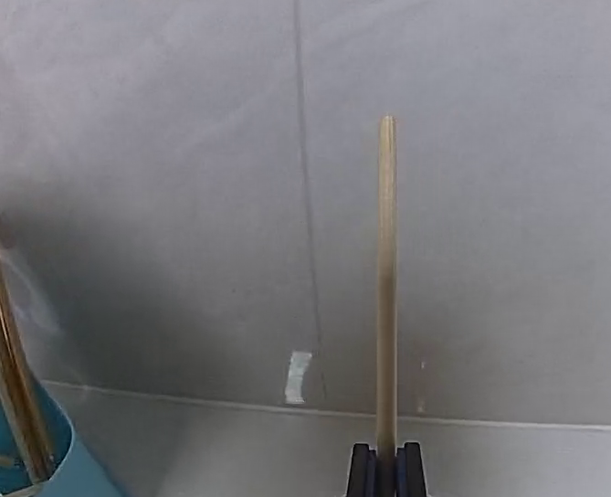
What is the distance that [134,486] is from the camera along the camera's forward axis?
1.280 ft

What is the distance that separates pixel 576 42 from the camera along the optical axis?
204mm

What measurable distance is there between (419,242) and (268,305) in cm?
10.7

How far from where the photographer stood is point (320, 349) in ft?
1.219

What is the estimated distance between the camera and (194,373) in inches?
16.43

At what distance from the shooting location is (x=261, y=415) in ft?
1.409

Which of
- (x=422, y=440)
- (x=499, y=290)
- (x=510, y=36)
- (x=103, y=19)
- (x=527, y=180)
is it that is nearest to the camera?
(x=510, y=36)

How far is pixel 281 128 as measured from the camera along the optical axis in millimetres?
261

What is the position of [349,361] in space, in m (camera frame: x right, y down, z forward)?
(0.029, 0.076, 0.376)

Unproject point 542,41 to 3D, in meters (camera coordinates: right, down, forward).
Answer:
(0.094, -0.089, 0.207)

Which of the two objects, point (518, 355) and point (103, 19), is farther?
point (518, 355)

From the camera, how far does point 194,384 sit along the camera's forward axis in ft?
1.399

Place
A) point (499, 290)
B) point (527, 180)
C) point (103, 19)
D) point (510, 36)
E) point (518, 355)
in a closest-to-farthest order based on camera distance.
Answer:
point (510, 36), point (103, 19), point (527, 180), point (499, 290), point (518, 355)

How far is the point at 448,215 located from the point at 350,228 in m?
0.052

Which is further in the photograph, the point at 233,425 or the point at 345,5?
the point at 233,425

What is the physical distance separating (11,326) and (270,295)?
167 mm

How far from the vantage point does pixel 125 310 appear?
37.6 cm

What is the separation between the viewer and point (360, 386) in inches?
15.49

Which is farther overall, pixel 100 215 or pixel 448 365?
pixel 448 365

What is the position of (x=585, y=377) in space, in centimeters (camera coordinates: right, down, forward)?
(19.4, 8.7, 34.9)

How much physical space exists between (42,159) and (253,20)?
150mm

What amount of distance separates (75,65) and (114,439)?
0.979ft

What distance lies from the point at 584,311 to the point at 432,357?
10.4cm
